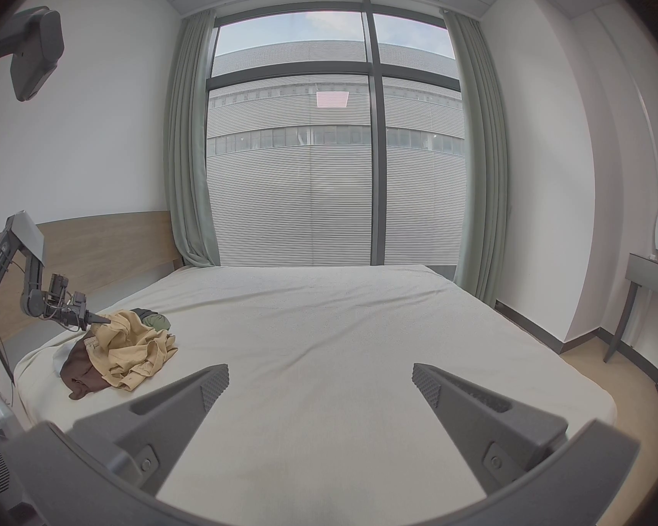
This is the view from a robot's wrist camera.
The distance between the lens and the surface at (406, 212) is 56.9 in.
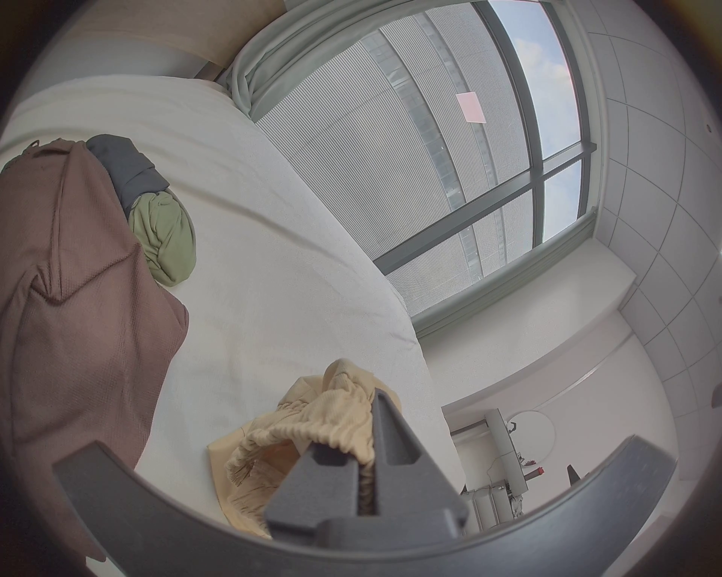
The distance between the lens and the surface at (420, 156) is 41.7 in.
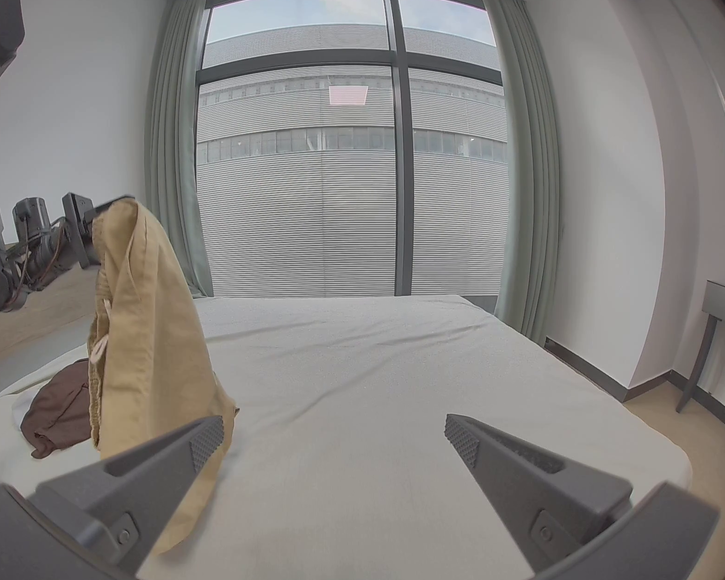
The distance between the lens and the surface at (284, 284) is 60.8 in.
